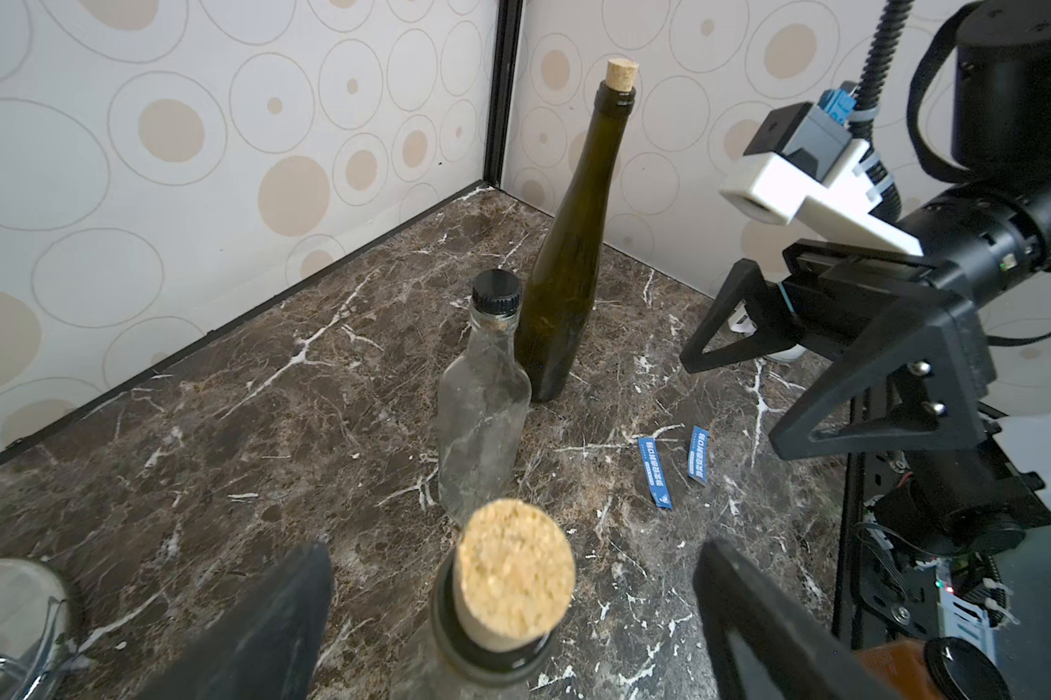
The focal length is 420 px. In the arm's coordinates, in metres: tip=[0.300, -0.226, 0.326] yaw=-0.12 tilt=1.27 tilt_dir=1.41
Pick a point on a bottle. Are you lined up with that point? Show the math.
Bottle: at (560, 293)
Going straight down, the gripper lands: below the picture
Gap right in the picture ≈ 0.066 m
Gap up in the picture ≈ 0.277 m
Picture right, in the arm's axes = (cos(yaw), sin(yaw)) = (cos(-0.12), sin(-0.12)) = (0.993, -0.120)
Picture up, in the arm's axes = (-sin(yaw), cos(yaw)) = (0.120, 0.993)
Move = gap right · picture right + gap up · picture up = 0.066 · (0.993, -0.120) + 0.277 · (0.120, 0.993) = (0.099, 0.267) m
New position = tip + move = (0.300, -0.226) + (0.099, 0.267) = (0.399, 0.041) m
Distance to move = √(0.099² + 0.267²) = 0.285 m
Lined up (within 0.02 m)? 0.285 ≥ 0.02, so no
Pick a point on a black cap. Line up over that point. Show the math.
Black cap: at (498, 286)
Going straight down, the gripper lands: below the picture
Gap right in the picture ≈ -0.002 m
Gap up in the picture ≈ 0.149 m
Picture right, in the arm's axes = (cos(yaw), sin(yaw)) = (cos(-0.12), sin(-0.12)) = (0.993, -0.120)
Picture up, in the arm's axes = (-sin(yaw), cos(yaw)) = (0.120, 0.993)
Move = gap right · picture right + gap up · picture up = -0.002 · (0.993, -0.120) + 0.149 · (0.120, 0.993) = (0.016, 0.148) m
New position = tip + move = (0.300, -0.226) + (0.016, 0.148) = (0.316, -0.078) m
Distance to move = √(0.016² + 0.148²) = 0.149 m
Already lined up (within 0.02 m)? 0.149 ≥ 0.02, so no
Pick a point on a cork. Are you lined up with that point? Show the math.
Cork: at (622, 70)
Going straight down, the gripper lands: below the picture
Gap right in the picture ≈ 0.076 m
Gap up in the picture ≈ 0.292 m
Picture right, in the arm's axes = (cos(yaw), sin(yaw)) = (cos(-0.12), sin(-0.12)) = (0.993, -0.120)
Picture up, in the arm's axes = (-sin(yaw), cos(yaw)) = (0.120, 0.993)
Move = gap right · picture right + gap up · picture up = 0.076 · (0.993, -0.120) + 0.292 · (0.120, 0.993) = (0.111, 0.281) m
New position = tip + move = (0.300, -0.226) + (0.111, 0.281) = (0.411, 0.055) m
Distance to move = √(0.111² + 0.281²) = 0.302 m
Lined up (within 0.02 m)? 0.302 ≥ 0.02, so no
